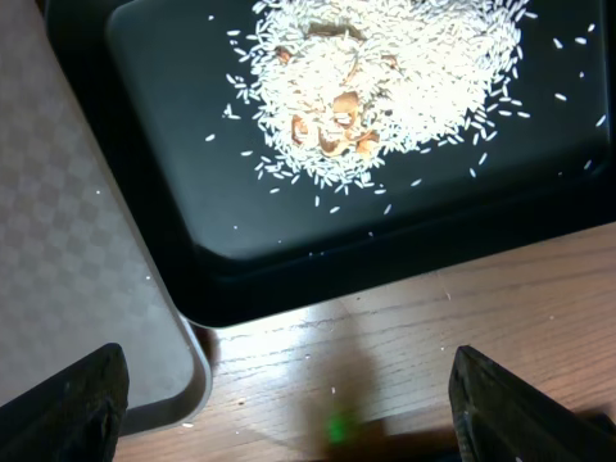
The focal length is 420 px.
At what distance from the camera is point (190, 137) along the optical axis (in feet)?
0.772

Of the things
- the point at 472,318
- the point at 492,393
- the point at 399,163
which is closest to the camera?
the point at 492,393

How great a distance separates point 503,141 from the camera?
0.796 feet

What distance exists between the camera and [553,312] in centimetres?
29.0

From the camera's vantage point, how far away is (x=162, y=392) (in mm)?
299

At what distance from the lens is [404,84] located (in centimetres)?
22.5

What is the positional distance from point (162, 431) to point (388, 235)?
230 mm

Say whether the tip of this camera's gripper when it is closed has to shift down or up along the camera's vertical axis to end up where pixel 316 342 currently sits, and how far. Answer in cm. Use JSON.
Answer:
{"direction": "down", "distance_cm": 4.3}

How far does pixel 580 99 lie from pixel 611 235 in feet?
0.301

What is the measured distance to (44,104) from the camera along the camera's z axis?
8.86 inches

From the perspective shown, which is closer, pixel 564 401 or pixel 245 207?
pixel 245 207

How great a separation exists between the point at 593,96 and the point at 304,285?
191mm

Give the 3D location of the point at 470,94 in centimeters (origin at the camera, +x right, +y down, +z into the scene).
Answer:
(8.8, -7.5, 23.1)

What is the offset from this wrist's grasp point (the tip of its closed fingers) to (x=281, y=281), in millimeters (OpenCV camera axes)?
(-11, -3, 163)

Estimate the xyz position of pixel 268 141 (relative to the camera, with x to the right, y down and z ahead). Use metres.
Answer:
(-0.023, -0.051, 0.237)

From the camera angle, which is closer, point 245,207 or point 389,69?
point 389,69

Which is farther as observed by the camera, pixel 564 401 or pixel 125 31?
pixel 564 401

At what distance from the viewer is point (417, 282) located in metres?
0.278

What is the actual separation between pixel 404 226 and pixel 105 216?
7.26 inches

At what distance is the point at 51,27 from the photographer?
7.00 inches

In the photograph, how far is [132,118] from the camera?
22.7cm

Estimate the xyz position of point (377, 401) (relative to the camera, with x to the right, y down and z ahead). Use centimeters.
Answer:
(5.2, 12.6, 31.2)

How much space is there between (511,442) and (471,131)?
195 mm

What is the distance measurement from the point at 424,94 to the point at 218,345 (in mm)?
209

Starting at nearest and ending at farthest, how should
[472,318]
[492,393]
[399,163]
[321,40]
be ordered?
[492,393] → [321,40] → [399,163] → [472,318]

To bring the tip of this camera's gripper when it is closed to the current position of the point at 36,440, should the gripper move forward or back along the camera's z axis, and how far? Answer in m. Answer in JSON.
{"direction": "back", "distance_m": 0.027}

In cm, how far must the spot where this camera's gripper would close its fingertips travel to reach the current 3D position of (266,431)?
25.6
